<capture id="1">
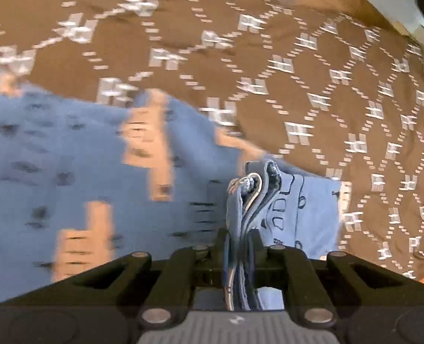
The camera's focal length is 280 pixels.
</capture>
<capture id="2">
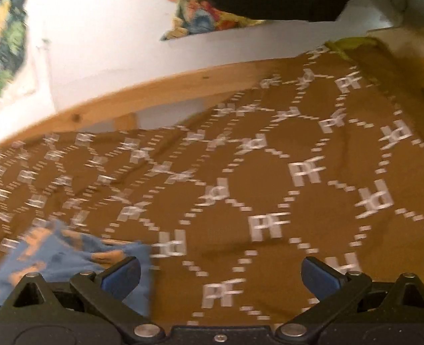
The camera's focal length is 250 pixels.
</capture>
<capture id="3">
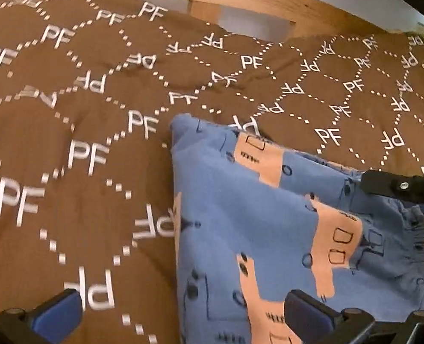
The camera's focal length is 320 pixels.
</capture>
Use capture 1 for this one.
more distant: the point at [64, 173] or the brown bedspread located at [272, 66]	brown bedspread located at [272, 66]
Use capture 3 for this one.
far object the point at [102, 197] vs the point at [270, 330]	point at [102, 197]
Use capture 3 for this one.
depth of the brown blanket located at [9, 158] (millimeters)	174
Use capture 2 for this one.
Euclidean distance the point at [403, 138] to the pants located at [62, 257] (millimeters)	369
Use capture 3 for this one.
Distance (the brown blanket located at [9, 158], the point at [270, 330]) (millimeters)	189
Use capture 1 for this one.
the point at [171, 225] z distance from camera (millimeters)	201
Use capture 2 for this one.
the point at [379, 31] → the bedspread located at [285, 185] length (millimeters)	464
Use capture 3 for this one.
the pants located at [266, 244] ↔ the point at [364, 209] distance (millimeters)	101
